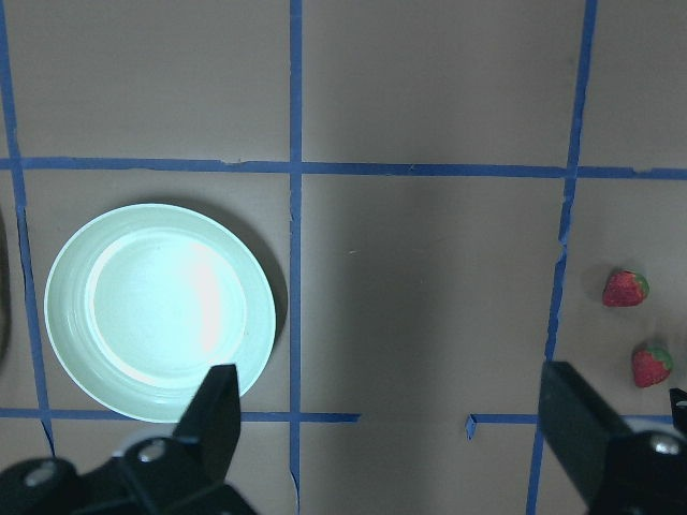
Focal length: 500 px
A person stands in front of the camera, facing it. Which of their hands, left or right, is nearer to the plate seen at (158, 297)?
(a) left
(b) right
b
If the left half of the photo were blacked out, could you still see the plate seen at (158, 297)?
(a) no
(b) yes
a
